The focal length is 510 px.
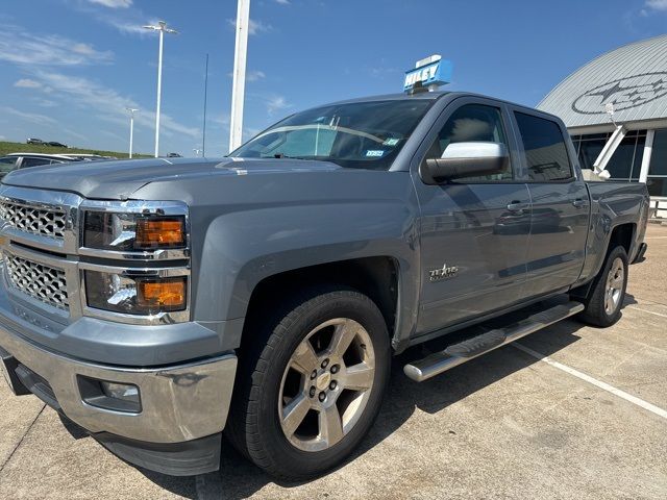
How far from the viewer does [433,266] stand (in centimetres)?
275

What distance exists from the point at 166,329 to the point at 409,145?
65.4 inches

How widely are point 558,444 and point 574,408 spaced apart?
1.82ft

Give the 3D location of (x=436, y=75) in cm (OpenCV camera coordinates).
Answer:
(153, -260, 757)

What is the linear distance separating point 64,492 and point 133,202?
1395 mm

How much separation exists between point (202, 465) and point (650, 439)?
2.59 metres

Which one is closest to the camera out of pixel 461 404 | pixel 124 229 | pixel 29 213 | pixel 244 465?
pixel 124 229

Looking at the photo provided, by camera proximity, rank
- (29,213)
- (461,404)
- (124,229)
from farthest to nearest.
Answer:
1. (461,404)
2. (29,213)
3. (124,229)

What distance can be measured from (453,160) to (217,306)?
1.50m

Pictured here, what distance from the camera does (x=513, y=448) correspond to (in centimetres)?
281

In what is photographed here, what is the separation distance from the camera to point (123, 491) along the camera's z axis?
228cm

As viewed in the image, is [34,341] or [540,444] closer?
[34,341]

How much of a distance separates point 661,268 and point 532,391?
7.92 m

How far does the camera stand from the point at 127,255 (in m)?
1.82

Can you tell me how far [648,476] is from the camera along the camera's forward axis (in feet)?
8.54

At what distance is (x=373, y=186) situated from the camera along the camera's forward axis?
251 centimetres

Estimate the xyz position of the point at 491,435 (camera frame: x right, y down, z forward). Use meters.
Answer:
(0.91, 1.07, 2.93)

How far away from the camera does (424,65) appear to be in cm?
841

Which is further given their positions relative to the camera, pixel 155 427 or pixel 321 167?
pixel 321 167

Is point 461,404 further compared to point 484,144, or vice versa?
point 461,404

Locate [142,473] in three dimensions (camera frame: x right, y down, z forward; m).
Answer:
(-0.91, 1.07, 2.43)

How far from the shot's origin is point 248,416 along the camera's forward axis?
82.3 inches

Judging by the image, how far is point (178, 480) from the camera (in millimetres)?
2402
